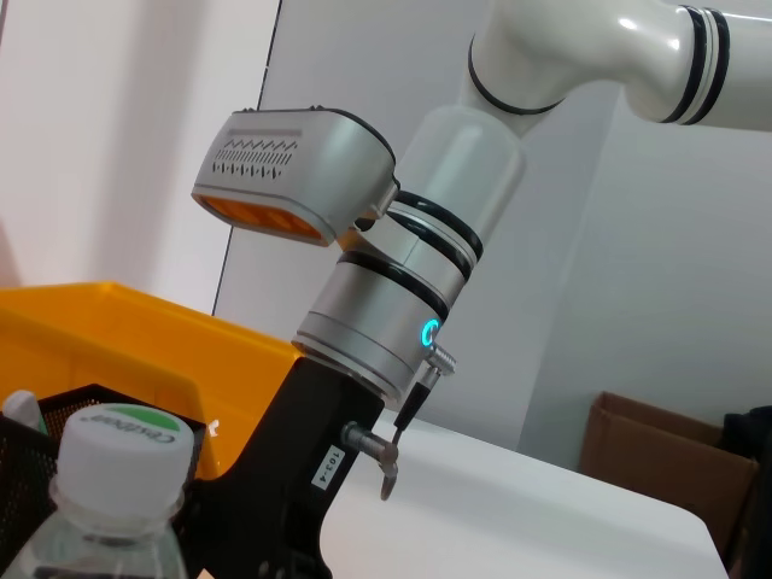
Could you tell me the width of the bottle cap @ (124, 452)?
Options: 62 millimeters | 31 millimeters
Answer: 31 millimeters
